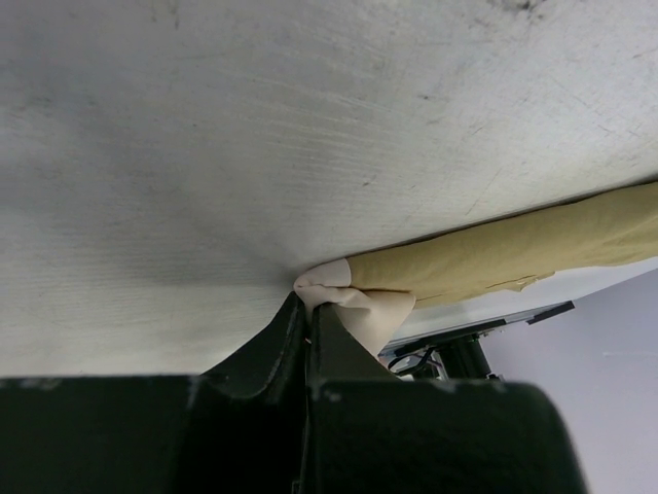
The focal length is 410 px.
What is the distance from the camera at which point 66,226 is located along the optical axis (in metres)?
0.074

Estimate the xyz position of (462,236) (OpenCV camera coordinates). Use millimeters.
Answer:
(49, -6, 145)

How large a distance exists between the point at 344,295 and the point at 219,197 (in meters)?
0.066

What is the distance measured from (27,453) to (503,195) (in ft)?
0.419

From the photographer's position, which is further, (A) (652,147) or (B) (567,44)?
(A) (652,147)

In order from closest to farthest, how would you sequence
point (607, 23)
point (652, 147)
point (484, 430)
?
point (484, 430), point (607, 23), point (652, 147)

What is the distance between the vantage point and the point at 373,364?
0.081 m

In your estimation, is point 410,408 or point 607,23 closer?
point 410,408

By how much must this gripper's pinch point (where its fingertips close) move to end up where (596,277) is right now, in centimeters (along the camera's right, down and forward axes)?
(29.5, 1.0, 28.1)

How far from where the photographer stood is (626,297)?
2.243ft

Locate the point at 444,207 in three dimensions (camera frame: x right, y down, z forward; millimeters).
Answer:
(35, -13, 120)

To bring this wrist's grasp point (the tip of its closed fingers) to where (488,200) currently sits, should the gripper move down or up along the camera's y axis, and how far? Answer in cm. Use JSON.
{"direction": "up", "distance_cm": 3.3}

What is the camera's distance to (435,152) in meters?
0.089

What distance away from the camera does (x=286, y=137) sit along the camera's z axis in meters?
0.069

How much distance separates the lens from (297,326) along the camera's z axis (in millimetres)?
110

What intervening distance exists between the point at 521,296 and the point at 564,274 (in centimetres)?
6.0

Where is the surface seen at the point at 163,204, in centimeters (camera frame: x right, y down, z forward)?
(-3.1, -0.9, 7.7)

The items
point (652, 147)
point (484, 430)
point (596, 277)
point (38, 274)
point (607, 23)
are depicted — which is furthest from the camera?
point (596, 277)

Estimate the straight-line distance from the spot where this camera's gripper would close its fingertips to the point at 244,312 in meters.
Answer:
0.031

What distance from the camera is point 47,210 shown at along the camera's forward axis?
6.8 cm

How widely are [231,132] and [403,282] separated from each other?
0.097 metres

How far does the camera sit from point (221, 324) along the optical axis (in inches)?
6.65

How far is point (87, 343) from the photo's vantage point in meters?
0.140

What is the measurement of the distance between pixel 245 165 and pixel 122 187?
2.1 cm

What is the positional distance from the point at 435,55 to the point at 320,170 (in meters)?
0.031

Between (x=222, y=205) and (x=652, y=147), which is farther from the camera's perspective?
(x=652, y=147)

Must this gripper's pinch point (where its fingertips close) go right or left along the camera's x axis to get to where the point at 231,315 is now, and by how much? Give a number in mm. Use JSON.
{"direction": "left", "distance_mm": 33}
